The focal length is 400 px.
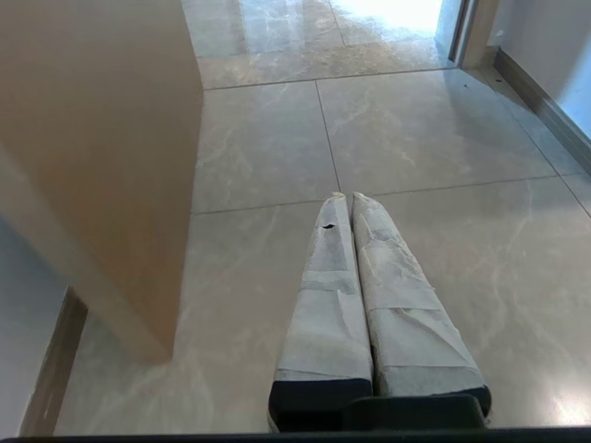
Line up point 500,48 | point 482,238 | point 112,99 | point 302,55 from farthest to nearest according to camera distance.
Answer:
point 302,55 → point 500,48 → point 482,238 → point 112,99

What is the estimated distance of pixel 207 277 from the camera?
3.011ft

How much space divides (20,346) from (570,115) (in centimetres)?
142.1

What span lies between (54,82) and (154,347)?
0.464 metres

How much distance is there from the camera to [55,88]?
488mm

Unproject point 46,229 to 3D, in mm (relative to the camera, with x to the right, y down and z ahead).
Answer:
(-285, 10, 470)

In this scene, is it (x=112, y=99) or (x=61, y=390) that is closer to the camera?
(x=112, y=99)

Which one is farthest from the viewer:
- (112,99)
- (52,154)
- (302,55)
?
(302,55)

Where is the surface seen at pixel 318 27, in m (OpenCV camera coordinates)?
(0.102, -0.855, 1.770)

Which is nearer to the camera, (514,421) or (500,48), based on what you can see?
(514,421)

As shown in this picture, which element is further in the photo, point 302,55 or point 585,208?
point 302,55

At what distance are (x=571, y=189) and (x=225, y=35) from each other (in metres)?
1.459

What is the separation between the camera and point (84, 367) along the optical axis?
0.795 metres

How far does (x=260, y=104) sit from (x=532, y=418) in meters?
1.157

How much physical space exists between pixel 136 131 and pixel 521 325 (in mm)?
840

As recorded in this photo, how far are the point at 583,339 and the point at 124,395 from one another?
0.895 m

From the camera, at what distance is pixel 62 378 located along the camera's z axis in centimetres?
76.3

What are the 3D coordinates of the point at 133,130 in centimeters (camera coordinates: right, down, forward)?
(-28.7, -16.2, 72.6)

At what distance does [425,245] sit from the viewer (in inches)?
36.94

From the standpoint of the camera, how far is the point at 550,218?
97.1 centimetres

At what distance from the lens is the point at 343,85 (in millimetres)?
1439

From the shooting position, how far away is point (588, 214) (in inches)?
38.28

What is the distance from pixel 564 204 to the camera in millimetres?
999
